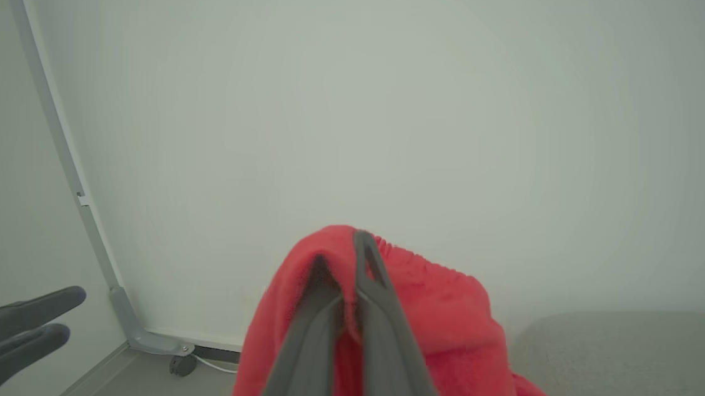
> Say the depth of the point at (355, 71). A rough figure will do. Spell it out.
Fifty-four centimetres.
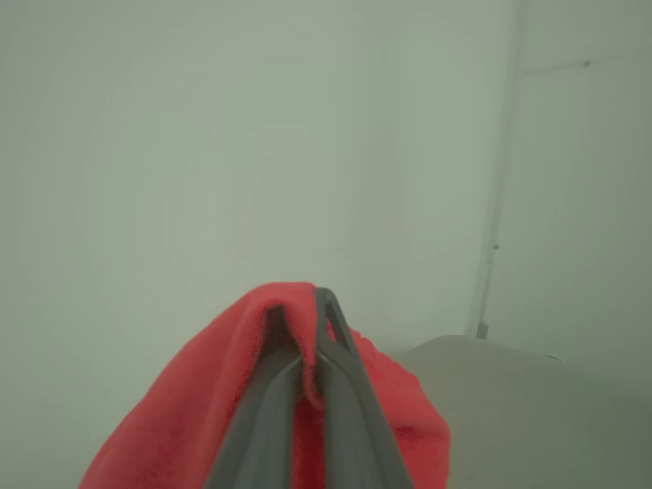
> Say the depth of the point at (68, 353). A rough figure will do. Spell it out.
Thirty-nine centimetres.
